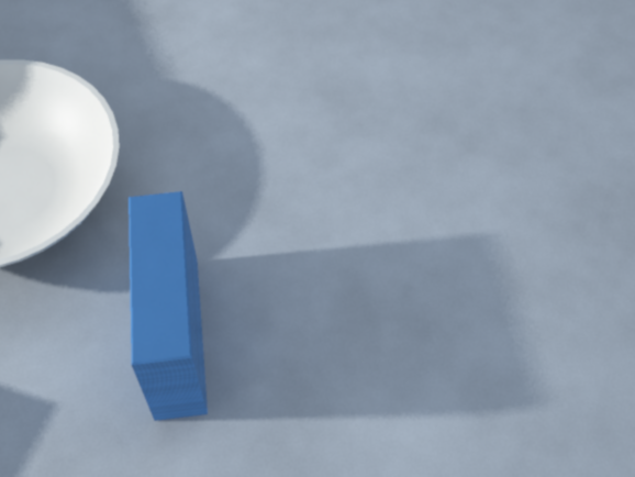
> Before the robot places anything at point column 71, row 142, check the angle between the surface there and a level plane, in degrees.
34
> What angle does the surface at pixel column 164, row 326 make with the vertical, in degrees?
90
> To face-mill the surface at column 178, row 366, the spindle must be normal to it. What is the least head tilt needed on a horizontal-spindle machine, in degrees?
0
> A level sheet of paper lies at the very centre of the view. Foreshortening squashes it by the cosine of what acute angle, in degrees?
33
